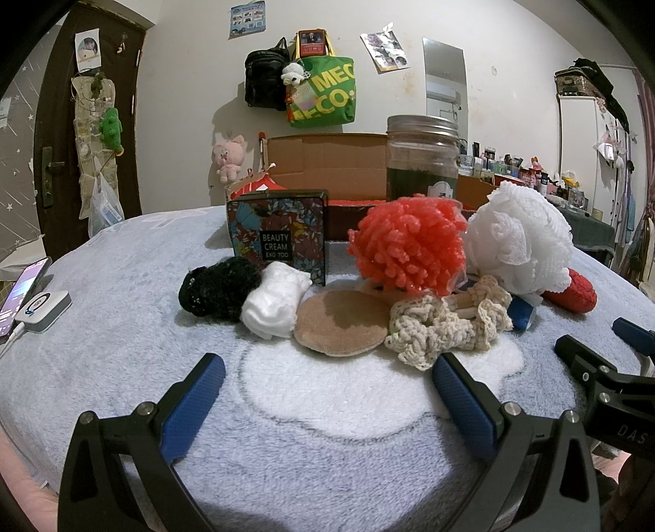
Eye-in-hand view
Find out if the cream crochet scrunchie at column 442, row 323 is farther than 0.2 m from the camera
No

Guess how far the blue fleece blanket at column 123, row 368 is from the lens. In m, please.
0.097 m

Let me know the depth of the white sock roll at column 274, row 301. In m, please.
0.124 m

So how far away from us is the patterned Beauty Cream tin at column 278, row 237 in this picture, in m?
0.166 m

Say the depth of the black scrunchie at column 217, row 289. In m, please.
0.128 m

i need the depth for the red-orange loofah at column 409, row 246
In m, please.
0.098 m

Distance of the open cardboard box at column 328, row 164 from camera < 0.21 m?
No

